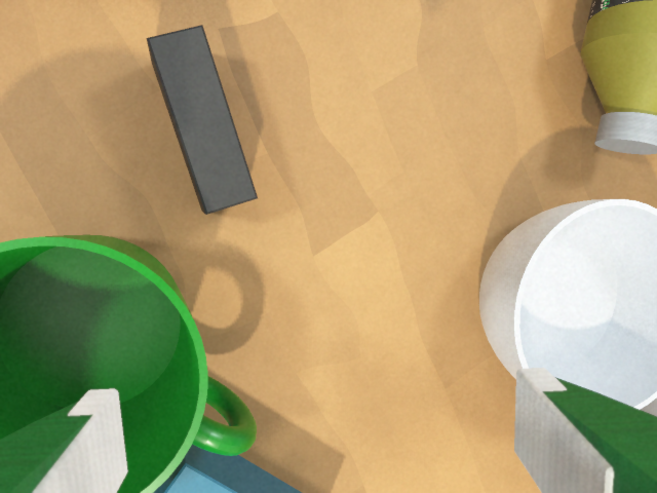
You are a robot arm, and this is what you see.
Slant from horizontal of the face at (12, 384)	84 degrees
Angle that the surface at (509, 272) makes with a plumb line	4 degrees
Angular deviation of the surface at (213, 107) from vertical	90 degrees
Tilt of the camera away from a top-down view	16 degrees
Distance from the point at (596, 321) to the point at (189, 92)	24.8 cm
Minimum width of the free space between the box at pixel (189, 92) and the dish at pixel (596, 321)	12.1 cm
